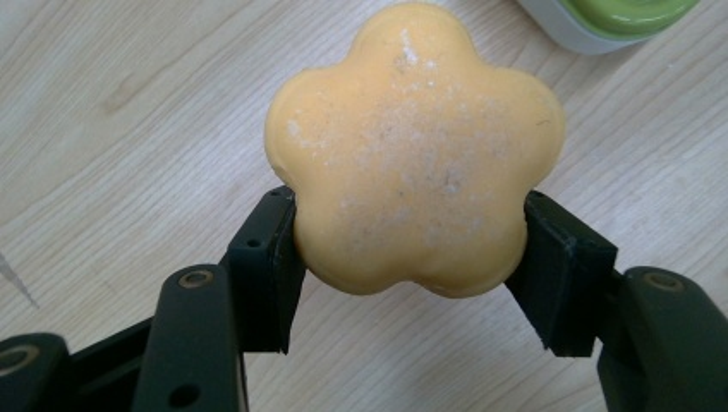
The point at [174, 236] closer than 8.1cm to the lens? -> no
From this vantage point, how far off is the point at [497, 366]? -> That's 16.8cm.
From the camera's point of view, how much farther is the point at [143, 258] than the point at [474, 74]? -> Depth difference is 9.5cm.
What's the distance from my viewpoint to the point at [574, 380]? -> Estimated at 16.7cm.
In three-dimensional space, how far apart are the point at [677, 296] and the point at [497, 366]? -> I get 11.7cm.
